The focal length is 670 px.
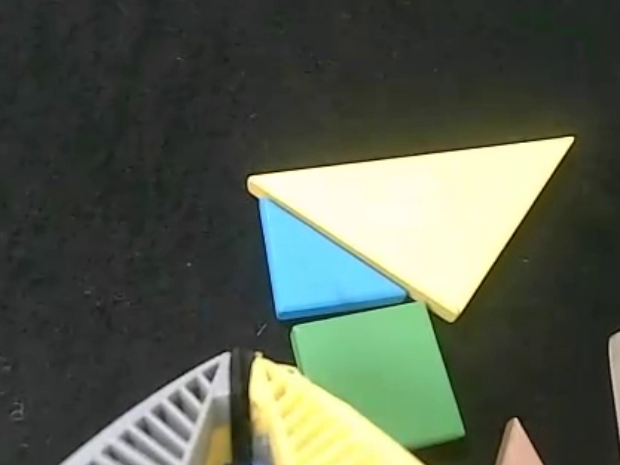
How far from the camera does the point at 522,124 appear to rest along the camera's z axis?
21.5 cm

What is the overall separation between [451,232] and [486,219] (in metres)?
0.011

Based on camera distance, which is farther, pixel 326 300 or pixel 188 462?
pixel 326 300

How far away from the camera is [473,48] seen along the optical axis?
0.743 ft

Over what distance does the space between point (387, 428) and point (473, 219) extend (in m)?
0.064

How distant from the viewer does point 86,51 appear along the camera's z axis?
21.4 centimetres

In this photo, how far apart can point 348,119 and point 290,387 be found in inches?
4.38

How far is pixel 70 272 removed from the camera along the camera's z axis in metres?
0.181

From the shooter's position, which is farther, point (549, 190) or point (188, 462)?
point (549, 190)

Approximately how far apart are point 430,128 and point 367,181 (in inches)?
1.32

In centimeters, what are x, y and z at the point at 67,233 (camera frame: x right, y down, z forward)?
(-6.8, 0.0, 18.6)

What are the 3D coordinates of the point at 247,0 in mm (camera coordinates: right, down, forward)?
(-21, -77, 229)

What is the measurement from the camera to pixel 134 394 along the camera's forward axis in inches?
6.62

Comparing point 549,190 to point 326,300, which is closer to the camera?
point 326,300

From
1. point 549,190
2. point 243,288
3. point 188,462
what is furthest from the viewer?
point 549,190

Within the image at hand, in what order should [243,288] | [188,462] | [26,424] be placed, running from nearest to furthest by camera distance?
[188,462] → [26,424] → [243,288]

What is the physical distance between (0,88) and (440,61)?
13.8 centimetres

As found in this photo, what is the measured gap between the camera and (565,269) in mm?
193

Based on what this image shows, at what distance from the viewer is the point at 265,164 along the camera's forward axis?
0.201m

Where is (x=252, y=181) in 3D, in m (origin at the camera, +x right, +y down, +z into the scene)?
(-0.016, -0.014, 0.190)

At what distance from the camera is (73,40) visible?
0.216m

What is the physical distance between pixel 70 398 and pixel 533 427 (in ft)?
0.384

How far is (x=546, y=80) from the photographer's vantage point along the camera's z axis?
8.76 inches
